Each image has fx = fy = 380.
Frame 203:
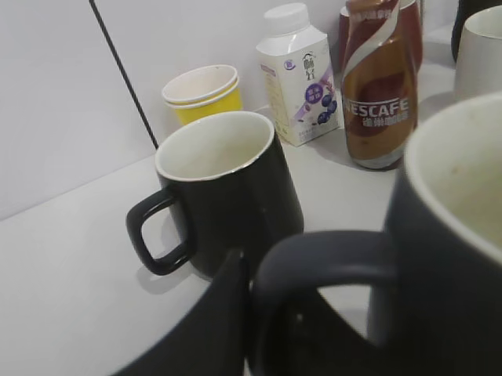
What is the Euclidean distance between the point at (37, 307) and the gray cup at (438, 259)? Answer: Roughly 11.7 inches
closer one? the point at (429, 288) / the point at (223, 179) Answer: The point at (429, 288)
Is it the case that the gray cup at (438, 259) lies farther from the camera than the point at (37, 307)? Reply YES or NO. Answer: NO
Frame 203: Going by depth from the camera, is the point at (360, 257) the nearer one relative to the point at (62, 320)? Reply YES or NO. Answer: YES
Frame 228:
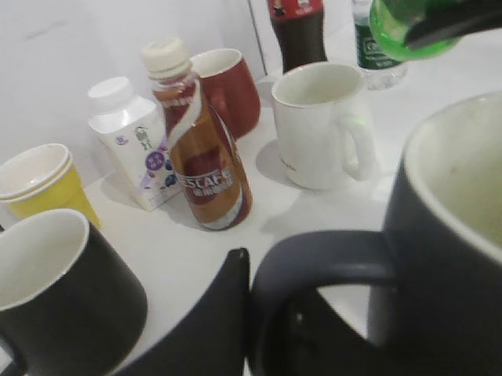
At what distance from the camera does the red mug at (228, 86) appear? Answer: Roughly 17.0 inches
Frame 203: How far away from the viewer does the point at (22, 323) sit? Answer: Roughly 10.8 inches
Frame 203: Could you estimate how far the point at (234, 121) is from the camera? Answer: Roughly 10.9 inches
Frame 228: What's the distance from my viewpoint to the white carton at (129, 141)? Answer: Roughly 13.9 inches
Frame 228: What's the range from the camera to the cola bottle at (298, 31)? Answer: Roughly 16.8 inches
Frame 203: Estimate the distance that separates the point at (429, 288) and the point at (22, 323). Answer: Roughly 11.5 inches
